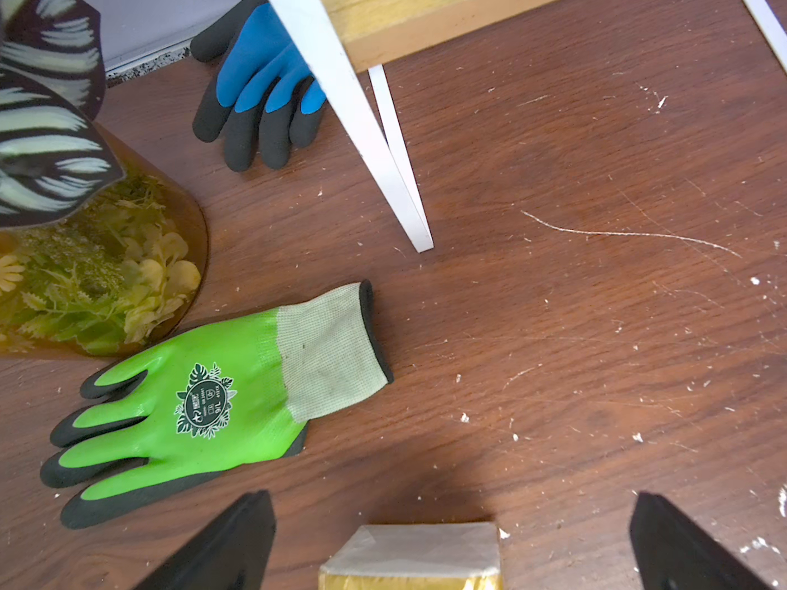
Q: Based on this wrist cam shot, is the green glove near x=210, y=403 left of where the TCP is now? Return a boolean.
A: true
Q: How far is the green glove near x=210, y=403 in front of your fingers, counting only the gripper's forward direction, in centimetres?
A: 12.4 centimetres
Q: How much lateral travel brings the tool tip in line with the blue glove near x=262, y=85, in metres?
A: left: 0.135 metres
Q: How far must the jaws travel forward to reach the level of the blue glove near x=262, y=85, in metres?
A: 0.252 metres
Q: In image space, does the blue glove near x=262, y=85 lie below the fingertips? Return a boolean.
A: false
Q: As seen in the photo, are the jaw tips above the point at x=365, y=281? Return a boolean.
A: false
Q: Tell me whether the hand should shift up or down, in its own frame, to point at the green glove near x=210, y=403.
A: down
